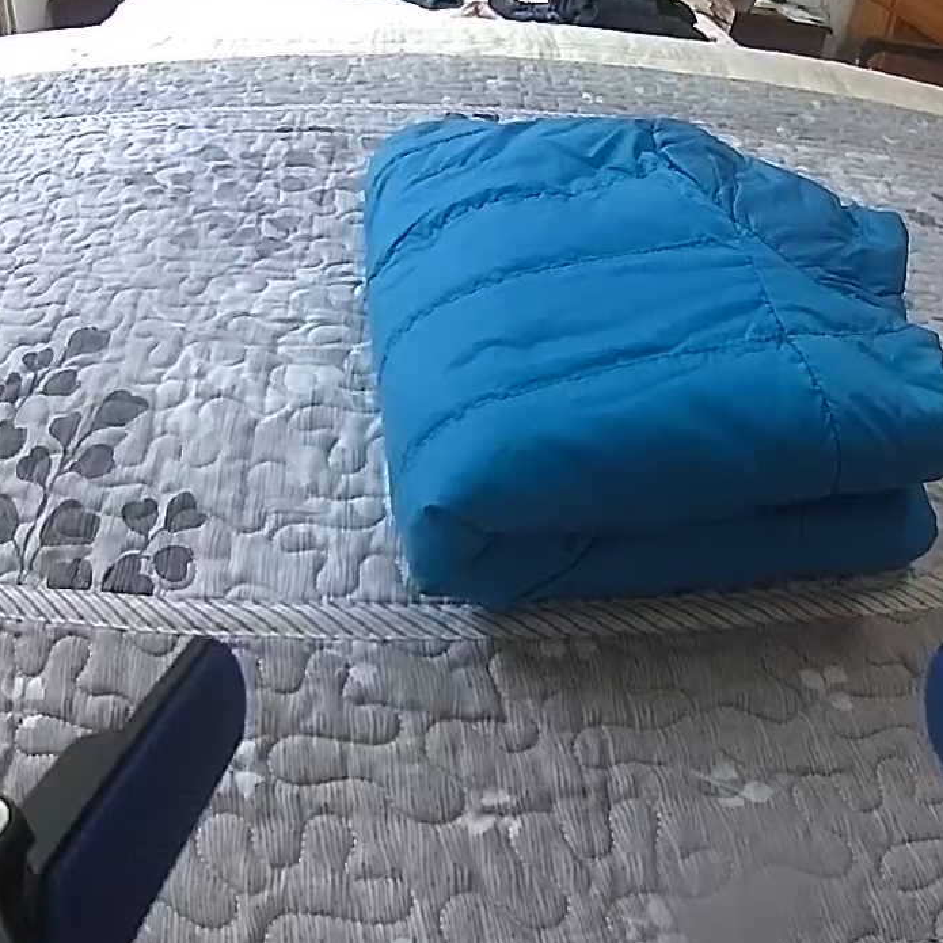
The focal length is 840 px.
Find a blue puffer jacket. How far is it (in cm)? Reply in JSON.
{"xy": [651, 364], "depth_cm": 29.2}
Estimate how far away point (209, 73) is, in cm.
68.2
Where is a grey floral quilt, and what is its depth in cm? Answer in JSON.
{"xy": [11, 400], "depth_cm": 34.3}
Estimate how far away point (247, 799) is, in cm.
23.9
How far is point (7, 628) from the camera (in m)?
0.260
